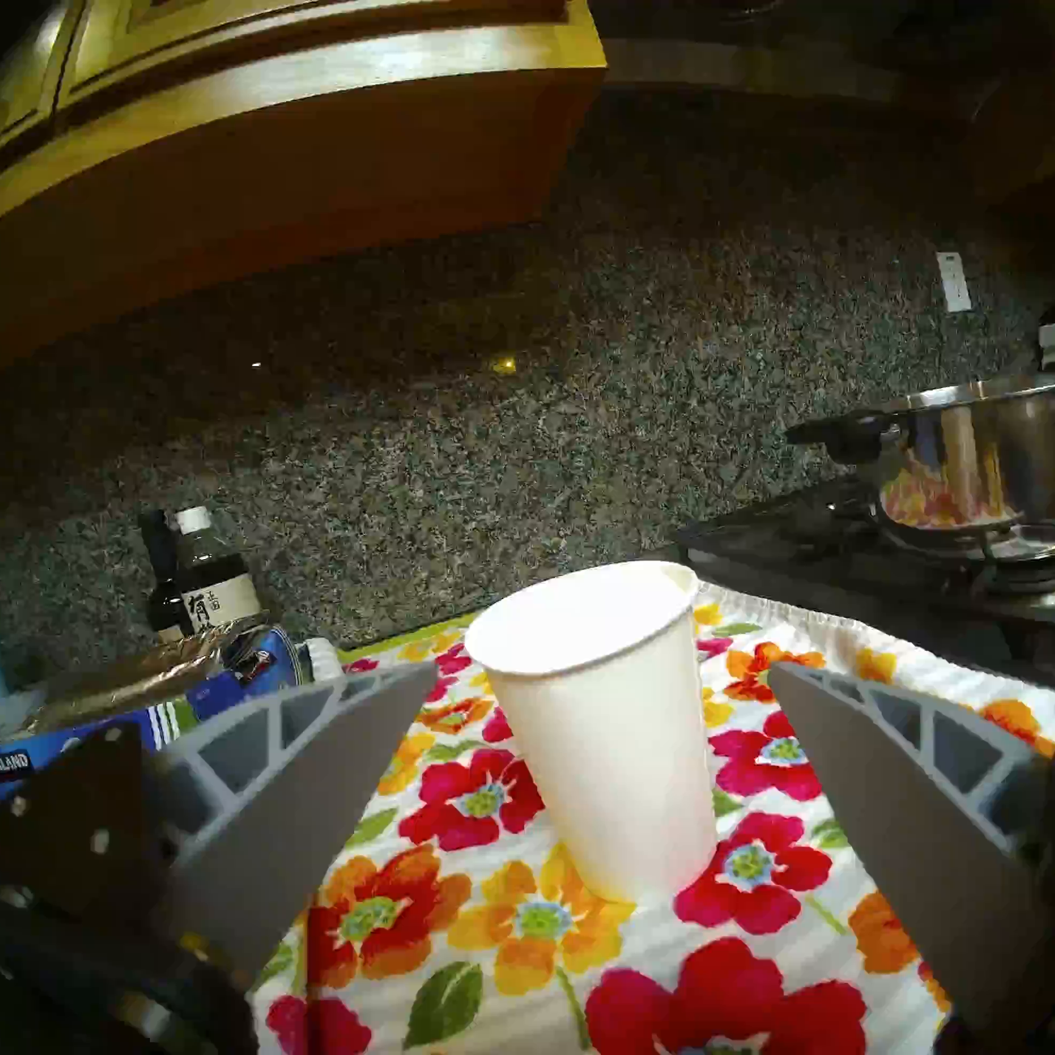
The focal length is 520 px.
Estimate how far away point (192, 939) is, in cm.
4.6
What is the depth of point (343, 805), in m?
0.080
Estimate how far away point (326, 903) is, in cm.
19.6
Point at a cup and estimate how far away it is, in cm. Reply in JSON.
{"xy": [607, 753], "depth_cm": 15.2}
